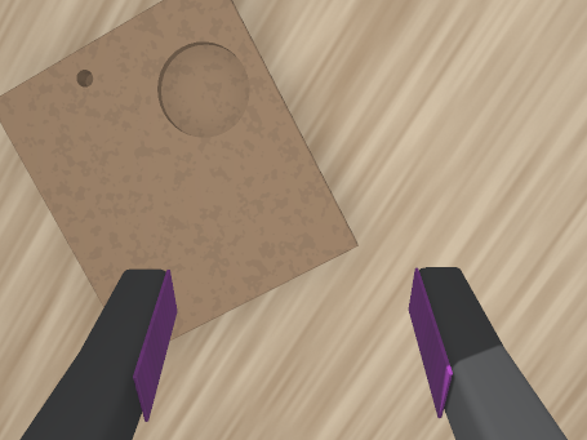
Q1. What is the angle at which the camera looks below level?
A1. 83°

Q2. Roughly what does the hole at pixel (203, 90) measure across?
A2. 4 cm

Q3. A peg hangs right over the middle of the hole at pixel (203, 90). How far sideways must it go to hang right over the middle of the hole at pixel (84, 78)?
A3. 5 cm

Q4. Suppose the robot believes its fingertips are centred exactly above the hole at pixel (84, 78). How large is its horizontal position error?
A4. 11 cm

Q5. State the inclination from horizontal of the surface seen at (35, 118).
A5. 0°

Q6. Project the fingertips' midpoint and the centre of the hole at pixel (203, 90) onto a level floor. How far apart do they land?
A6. 7 cm

